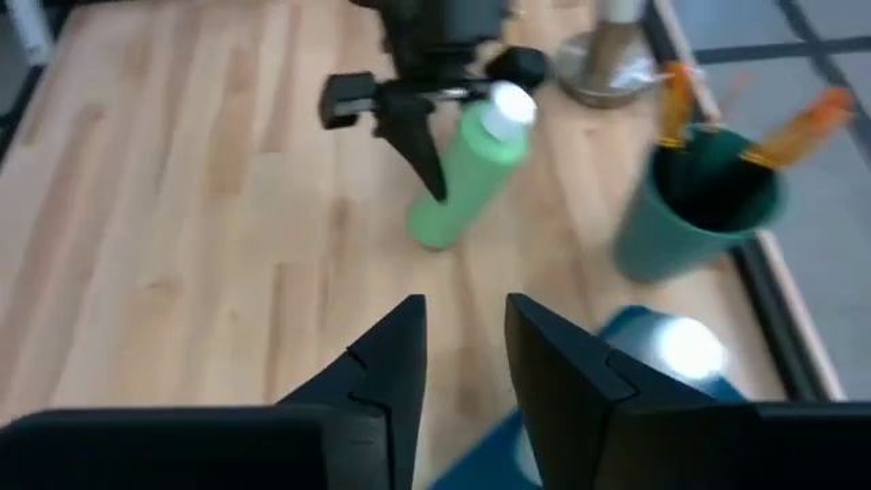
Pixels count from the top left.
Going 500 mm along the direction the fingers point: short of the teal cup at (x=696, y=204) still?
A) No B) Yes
A

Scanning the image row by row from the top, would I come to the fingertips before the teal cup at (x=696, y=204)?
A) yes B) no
B

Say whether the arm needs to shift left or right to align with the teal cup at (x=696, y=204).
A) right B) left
A

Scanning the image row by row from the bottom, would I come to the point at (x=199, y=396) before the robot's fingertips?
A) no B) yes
B

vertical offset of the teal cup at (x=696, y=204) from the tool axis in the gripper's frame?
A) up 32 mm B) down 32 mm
B

